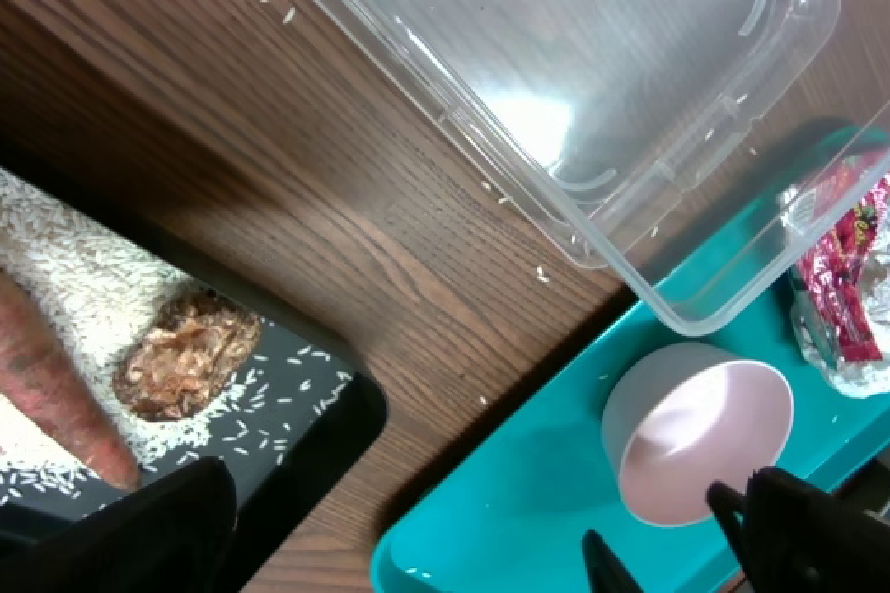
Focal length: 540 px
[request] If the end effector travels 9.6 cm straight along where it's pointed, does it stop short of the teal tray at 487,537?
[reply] Yes
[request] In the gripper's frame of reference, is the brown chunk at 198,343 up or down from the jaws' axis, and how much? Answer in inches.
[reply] Down by 1.6 in
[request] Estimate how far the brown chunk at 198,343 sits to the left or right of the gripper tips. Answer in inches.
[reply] Left by 4.7 in
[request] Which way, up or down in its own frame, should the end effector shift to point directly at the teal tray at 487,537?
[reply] Down
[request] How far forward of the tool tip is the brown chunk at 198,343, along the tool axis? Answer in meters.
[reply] 0.117 m
